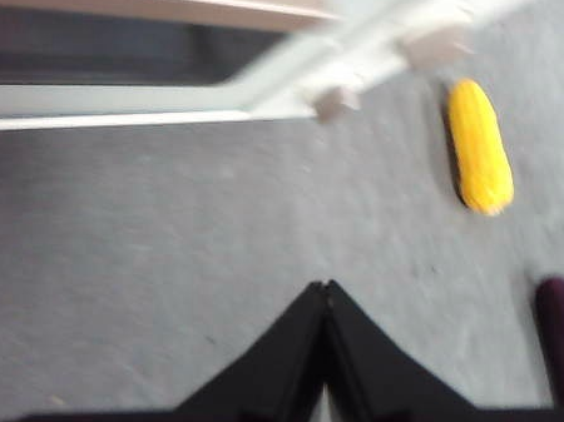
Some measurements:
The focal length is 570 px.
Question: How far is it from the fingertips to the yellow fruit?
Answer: About 404mm from the yellow fruit.

